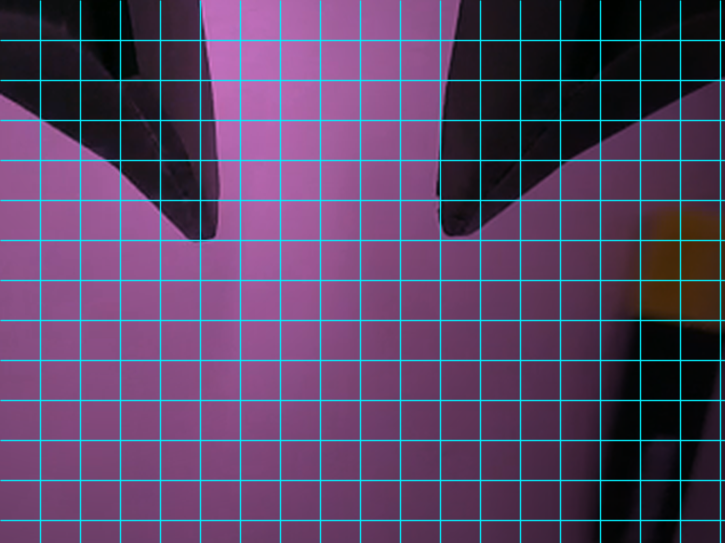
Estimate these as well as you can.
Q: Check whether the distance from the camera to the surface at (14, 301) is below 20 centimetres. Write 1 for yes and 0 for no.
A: 0
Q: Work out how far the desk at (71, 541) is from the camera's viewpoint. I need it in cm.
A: 29 centimetres
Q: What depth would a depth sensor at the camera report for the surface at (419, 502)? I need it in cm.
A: 28 centimetres
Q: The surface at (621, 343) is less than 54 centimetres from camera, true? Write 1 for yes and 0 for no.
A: 1
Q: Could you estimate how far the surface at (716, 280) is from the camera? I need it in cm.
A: 27 centimetres
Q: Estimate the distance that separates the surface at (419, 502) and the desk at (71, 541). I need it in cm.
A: 12 centimetres
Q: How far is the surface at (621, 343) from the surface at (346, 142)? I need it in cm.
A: 11 centimetres
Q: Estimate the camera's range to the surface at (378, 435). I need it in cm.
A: 28 centimetres
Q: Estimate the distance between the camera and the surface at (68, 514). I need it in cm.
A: 29 centimetres
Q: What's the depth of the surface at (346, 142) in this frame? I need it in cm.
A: 28 centimetres
